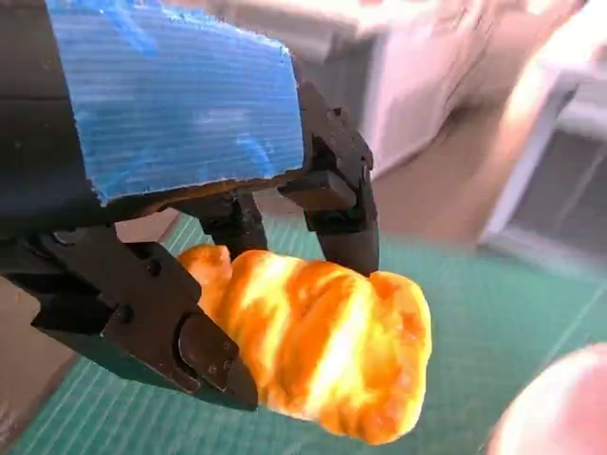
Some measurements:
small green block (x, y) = no small green block in view
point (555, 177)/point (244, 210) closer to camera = point (244, 210)
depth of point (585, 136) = 31.3 in
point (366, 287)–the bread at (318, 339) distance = 0.9 in
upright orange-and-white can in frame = no
